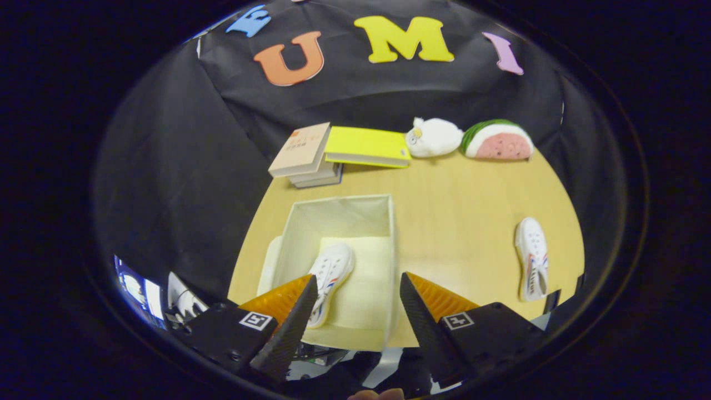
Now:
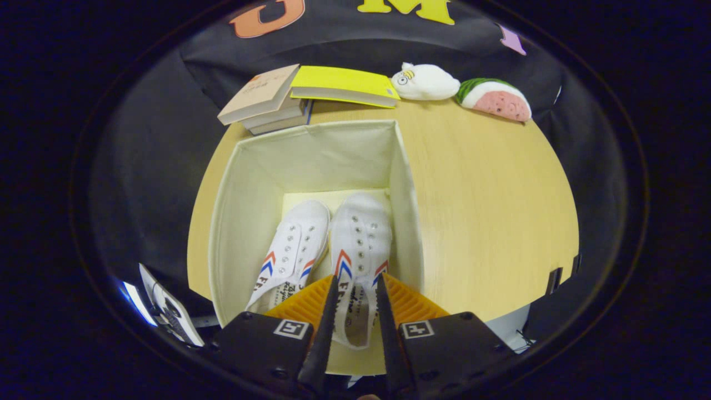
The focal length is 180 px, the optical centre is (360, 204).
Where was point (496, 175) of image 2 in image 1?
[491, 217]
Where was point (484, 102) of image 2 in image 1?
[484, 149]
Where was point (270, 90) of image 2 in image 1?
[310, 153]
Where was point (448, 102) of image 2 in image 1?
[454, 154]
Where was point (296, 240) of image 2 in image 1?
[327, 267]
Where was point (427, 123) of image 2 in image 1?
[434, 178]
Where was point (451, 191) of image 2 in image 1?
[447, 236]
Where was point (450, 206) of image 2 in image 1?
[445, 247]
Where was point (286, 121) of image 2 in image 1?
[323, 180]
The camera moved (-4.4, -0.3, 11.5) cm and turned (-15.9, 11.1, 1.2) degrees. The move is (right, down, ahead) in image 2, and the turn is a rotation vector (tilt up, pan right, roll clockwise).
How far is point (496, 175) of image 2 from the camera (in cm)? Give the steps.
In image 1: (491, 217)
Lens distortion: too large to triangulate
Depth by eye ≈ 30.4 cm
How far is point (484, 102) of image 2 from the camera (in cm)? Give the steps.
In image 1: (484, 149)
Lens distortion: too large to triangulate
Depth by eye ≈ 31.6 cm
